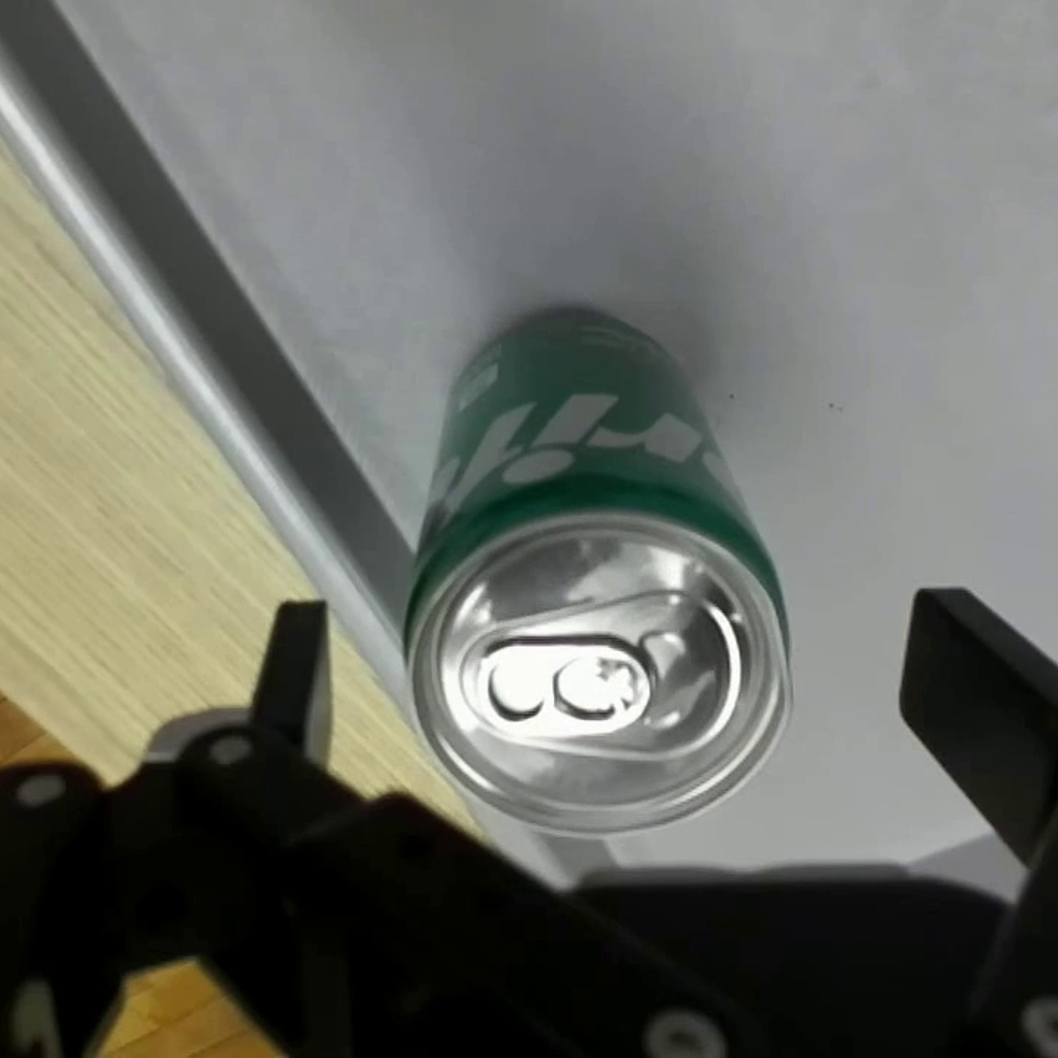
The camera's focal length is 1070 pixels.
Q1. From this photo, how wide is the green can?
A1. 1.9 in

Q2. I want to know how far the green can is from the camera.
A2. 5.7 in

